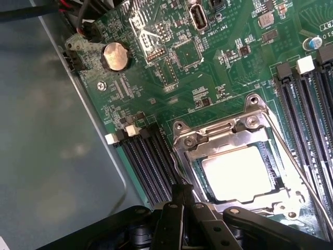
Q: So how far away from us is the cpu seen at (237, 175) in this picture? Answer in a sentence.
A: The depth of the cpu seen at (237, 175) is 15.1 cm.
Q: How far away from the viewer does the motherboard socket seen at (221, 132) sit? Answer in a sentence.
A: The camera sees the motherboard socket seen at (221, 132) at a depth of 14.6 cm.
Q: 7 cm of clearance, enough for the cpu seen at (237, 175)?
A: Yes.
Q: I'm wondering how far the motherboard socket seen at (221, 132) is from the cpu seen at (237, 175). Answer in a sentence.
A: Measured in 3D, the distance from the cpu seen at (237, 175) to the motherboard socket seen at (221, 132) is 3.4 cm.
